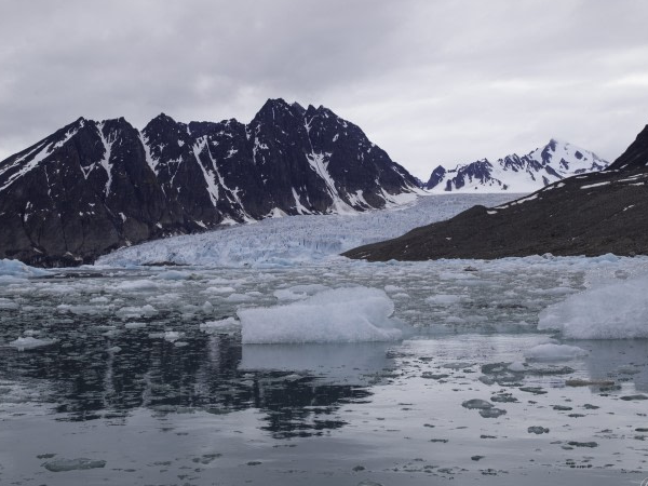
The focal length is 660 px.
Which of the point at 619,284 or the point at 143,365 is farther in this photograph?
the point at 619,284

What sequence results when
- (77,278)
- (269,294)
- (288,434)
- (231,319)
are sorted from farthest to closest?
(77,278) → (269,294) → (231,319) → (288,434)

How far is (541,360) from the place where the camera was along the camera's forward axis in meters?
11.5

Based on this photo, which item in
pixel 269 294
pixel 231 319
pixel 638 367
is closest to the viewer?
pixel 638 367

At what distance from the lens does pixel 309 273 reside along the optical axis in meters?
55.4

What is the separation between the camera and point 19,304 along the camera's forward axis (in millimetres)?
27231

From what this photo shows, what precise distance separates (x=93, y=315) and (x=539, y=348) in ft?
49.9

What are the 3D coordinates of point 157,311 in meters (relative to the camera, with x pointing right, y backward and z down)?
(-5.82, -22.81, 2.39)

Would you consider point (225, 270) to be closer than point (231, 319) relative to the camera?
No

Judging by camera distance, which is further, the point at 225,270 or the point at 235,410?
the point at 225,270

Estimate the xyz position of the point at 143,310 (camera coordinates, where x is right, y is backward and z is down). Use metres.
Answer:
(-6.33, -22.92, 2.36)

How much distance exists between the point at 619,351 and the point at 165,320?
12769mm

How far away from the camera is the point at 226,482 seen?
557cm

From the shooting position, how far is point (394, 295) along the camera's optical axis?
27634 mm

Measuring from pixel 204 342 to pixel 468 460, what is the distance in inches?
370

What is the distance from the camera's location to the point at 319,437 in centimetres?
691

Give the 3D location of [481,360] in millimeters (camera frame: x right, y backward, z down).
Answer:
(2763, -11603, 2061)

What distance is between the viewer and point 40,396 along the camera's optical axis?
9122 mm

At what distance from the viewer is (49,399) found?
29.5 feet

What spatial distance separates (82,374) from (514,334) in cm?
917

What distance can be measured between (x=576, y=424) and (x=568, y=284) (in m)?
25.1

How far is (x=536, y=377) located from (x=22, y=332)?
13139 mm

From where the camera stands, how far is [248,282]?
41188 millimetres
